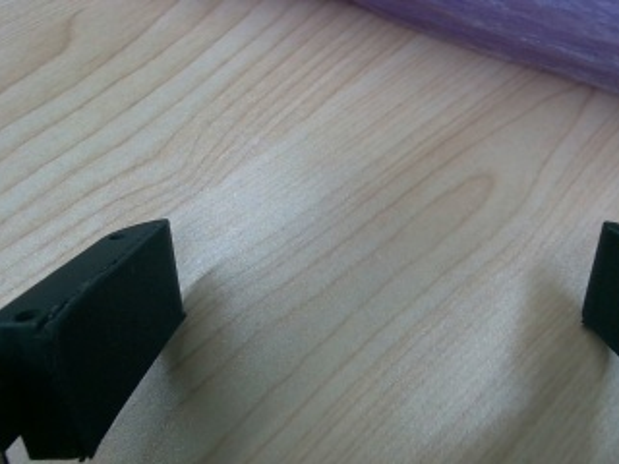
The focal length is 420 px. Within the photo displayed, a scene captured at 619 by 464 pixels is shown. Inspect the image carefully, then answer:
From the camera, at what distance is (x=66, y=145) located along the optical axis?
0.123m

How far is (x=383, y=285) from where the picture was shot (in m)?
0.099

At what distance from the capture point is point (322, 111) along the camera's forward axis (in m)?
0.121

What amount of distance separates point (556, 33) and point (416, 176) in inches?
2.56

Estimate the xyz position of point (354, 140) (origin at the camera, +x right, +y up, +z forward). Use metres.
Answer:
(0.013, 0.025, 0.116)

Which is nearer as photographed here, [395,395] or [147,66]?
[395,395]

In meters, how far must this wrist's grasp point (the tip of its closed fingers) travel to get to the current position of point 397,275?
0.013

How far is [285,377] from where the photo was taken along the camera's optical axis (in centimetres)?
9.2

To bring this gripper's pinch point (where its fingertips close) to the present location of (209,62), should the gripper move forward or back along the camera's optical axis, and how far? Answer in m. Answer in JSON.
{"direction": "forward", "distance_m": 0.020}

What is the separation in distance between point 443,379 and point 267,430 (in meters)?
0.039

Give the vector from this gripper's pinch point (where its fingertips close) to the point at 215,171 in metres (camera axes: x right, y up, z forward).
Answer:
(-0.045, 0.024, 0.003)

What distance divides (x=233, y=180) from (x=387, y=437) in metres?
0.073

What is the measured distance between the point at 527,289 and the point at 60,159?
0.127m

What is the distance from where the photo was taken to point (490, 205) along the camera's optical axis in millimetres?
104

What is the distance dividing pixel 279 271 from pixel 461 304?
4.4 cm

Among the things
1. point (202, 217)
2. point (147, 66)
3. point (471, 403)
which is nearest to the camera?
point (471, 403)

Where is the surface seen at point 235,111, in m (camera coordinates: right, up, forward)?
(-0.021, 0.035, 0.123)

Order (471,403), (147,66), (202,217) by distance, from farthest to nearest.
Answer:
(147,66) → (202,217) → (471,403)

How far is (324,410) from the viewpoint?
0.292ft

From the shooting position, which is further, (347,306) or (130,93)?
(130,93)

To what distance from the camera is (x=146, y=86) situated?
0.427 ft

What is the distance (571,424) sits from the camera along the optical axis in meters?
0.083

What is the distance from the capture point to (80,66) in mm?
135

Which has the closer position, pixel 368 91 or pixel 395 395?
pixel 395 395

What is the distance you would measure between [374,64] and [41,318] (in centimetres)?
10.8

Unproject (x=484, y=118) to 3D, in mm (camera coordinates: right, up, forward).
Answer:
(50, 32, 115)

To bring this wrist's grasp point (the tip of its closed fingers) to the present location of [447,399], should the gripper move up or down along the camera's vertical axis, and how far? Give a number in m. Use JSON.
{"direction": "down", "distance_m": 0.028}
